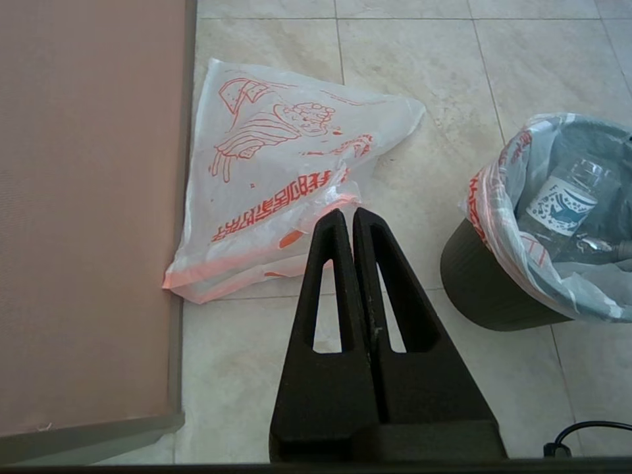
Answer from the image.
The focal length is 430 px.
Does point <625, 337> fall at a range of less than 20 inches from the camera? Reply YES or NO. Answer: NO.
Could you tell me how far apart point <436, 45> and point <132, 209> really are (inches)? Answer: 30.5 inches.
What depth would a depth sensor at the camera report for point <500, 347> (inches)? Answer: 27.9 inches.
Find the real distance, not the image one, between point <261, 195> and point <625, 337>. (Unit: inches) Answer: 25.9 inches.
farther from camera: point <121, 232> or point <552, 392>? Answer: Point <552, 392>.
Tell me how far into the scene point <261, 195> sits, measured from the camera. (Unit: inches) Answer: 20.8 inches.
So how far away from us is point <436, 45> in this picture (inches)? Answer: 37.5 inches.
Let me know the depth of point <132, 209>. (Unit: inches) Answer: 18.6 inches.
